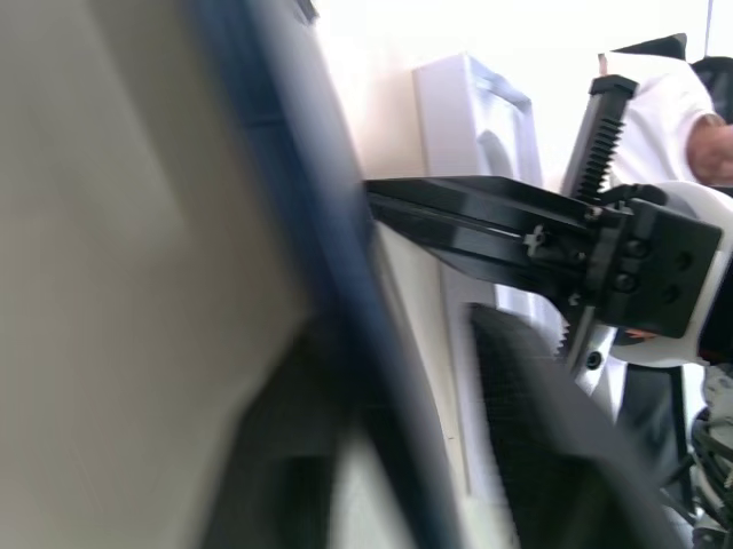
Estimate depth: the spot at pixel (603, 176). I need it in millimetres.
That's 155 millimetres.

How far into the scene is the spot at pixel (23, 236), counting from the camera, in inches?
Roughly 2.6 inches from the viewpoint.

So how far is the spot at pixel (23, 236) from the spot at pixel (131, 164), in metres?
Roughly 0.022 metres.

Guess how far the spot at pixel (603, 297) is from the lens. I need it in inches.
5.2 inches from the camera.

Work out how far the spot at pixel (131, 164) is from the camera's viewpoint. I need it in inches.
It's 3.2 inches away.

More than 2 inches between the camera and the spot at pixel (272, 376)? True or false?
true

